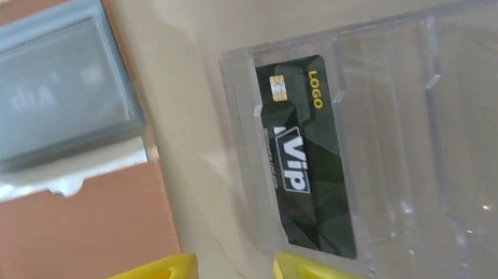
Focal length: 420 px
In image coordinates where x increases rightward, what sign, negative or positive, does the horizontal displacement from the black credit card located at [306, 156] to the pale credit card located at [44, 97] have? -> Negative.
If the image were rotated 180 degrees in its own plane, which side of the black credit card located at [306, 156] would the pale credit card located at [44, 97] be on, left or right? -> Right.
